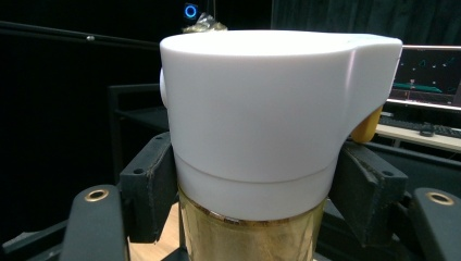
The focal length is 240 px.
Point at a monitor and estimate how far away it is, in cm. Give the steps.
Pixel: (426, 87)
Edge pixels: (424, 46), (424, 106)
Apparent size = 106 - 46 = 60 px
Physical size ≈ 41.7 cm
Distance = focal length × physical size / apparent size = 240 × 41.7 / 60 = 166.8 cm
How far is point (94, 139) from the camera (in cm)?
97.8
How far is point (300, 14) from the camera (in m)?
2.39
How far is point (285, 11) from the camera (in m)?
2.49
